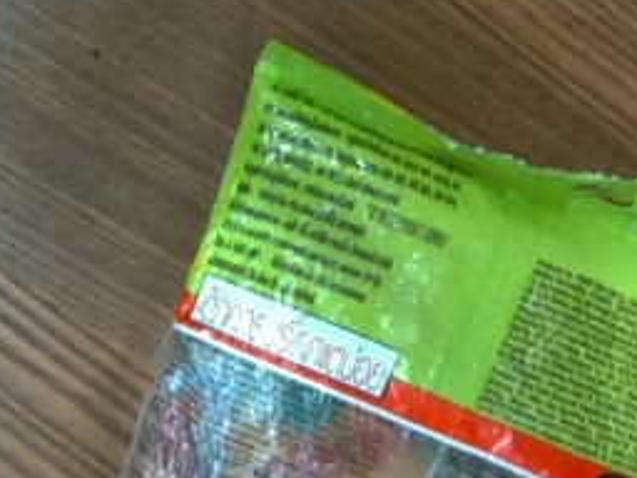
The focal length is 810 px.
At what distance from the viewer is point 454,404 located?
198 millimetres

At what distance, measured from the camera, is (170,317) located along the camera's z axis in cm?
21.4

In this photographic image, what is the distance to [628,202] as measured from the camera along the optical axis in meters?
0.20

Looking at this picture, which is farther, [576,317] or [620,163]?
[620,163]

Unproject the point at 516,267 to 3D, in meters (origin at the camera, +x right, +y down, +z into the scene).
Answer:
(0.044, 0.007, 0.196)

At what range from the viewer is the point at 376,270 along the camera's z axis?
0.20 m

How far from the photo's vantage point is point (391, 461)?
19.9 cm

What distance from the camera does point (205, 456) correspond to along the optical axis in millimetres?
198

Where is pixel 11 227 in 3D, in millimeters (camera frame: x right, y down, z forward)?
(-81, -3, 204)

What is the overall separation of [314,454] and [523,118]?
0.327 ft

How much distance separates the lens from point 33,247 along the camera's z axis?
205mm

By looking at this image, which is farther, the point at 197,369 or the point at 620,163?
the point at 620,163

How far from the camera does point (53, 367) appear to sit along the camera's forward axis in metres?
0.21

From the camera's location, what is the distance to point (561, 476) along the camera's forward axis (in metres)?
0.20

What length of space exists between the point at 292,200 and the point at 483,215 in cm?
4.4

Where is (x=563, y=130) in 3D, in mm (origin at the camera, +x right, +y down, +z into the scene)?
(61, -28, 219)

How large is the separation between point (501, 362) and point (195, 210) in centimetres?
8.3

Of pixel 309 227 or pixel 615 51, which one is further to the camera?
pixel 615 51

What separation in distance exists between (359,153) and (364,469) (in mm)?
75

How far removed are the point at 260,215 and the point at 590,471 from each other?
10.0cm

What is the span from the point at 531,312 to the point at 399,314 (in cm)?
3.0
